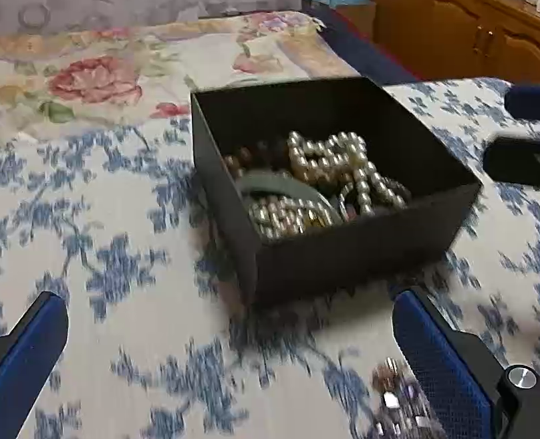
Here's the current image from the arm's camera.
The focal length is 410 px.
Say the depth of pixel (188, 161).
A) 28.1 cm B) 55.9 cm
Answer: A
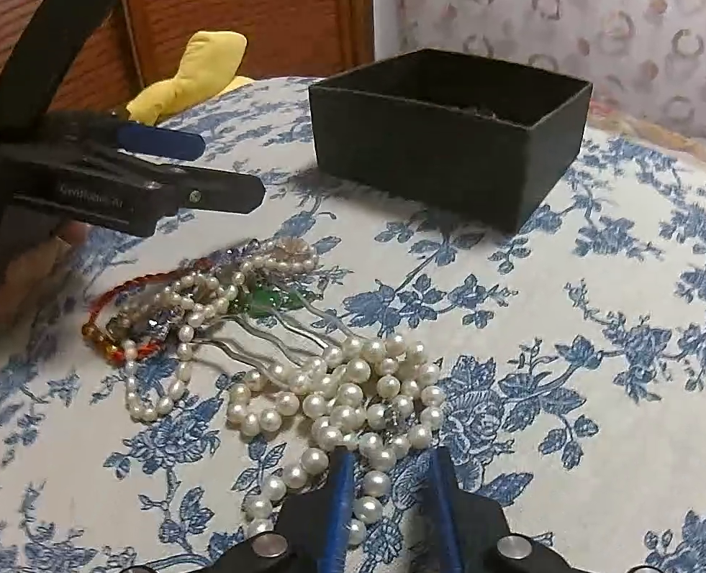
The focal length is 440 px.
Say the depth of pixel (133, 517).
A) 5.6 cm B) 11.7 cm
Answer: B
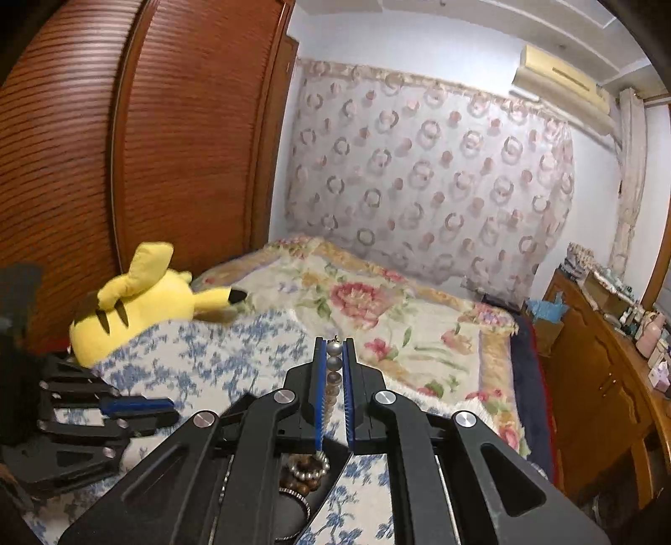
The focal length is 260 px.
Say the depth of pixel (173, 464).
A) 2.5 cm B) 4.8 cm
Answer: B
